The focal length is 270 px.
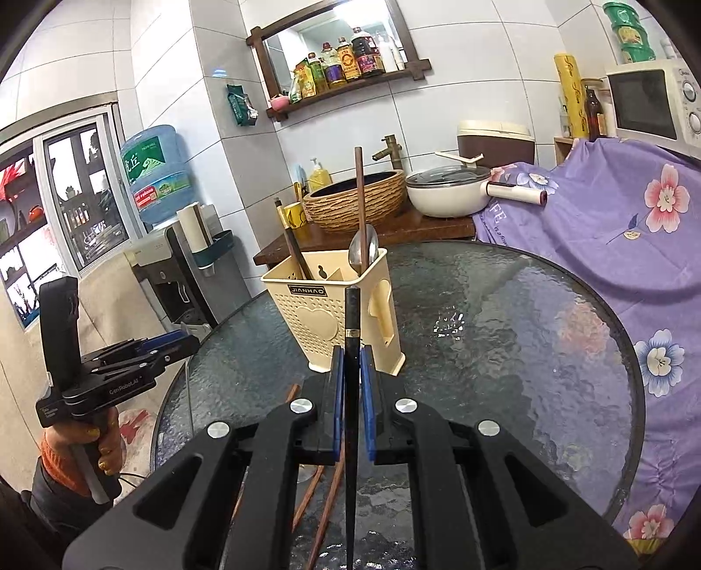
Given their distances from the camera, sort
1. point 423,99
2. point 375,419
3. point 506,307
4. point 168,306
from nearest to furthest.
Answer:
point 375,419, point 506,307, point 423,99, point 168,306

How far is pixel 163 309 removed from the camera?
3.409 ft

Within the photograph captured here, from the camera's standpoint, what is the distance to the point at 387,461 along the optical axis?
0.217ft

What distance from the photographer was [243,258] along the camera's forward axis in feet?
3.641

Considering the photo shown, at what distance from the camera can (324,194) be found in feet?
3.521

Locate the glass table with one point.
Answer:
(525, 333)

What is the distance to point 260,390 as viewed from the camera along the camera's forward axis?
0.368 meters

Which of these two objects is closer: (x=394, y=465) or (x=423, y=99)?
(x=394, y=465)

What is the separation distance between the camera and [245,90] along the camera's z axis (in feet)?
3.082

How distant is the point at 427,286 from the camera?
49.5 cm

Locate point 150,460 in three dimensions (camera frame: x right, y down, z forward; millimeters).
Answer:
(-305, 271, 257)

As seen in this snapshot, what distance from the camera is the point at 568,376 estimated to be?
22.6 cm

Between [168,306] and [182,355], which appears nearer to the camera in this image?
[182,355]

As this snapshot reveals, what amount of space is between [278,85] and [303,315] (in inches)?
50.26

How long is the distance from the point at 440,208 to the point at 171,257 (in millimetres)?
930

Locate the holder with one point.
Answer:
(337, 316)

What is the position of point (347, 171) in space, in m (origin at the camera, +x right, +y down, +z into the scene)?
(-0.011, -0.527, 1.192)

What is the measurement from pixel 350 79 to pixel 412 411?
3.938ft

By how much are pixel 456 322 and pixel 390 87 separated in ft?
3.458
